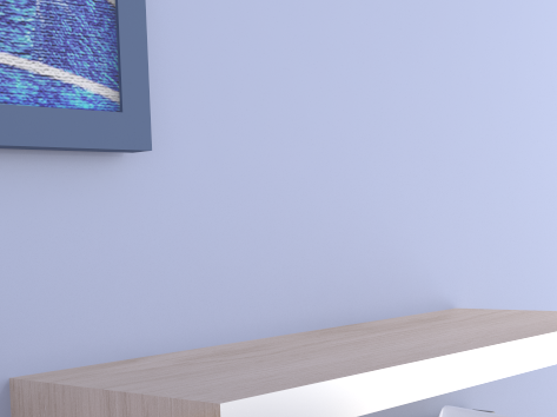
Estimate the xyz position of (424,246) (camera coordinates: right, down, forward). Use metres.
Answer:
(0.34, 0.09, 2.48)

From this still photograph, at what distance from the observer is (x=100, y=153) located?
1.76m

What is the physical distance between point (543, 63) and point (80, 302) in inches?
67.8

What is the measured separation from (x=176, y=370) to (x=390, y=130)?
974 mm

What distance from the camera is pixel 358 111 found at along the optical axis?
230 cm

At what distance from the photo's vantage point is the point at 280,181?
6.89ft

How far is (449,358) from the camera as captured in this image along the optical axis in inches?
66.7

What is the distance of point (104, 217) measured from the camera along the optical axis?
176 cm

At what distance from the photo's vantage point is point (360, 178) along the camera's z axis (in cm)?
230

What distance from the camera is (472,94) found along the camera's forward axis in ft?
8.73

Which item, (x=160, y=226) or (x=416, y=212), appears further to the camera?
(x=416, y=212)

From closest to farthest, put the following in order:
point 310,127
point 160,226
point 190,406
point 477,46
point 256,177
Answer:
point 190,406, point 160,226, point 256,177, point 310,127, point 477,46

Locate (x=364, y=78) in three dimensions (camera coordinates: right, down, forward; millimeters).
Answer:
(188, -284, 2323)

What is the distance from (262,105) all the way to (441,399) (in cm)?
90

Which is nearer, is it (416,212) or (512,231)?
(416,212)

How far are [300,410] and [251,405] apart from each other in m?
0.10

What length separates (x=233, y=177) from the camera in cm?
200

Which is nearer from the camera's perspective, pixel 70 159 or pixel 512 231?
pixel 70 159

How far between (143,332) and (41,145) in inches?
16.0

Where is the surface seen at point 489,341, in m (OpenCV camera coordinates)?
(0.38, 0.24, 1.86)

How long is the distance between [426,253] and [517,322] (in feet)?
1.19

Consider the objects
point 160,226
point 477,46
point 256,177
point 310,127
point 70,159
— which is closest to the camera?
point 70,159

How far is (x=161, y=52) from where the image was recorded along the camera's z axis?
1.87m
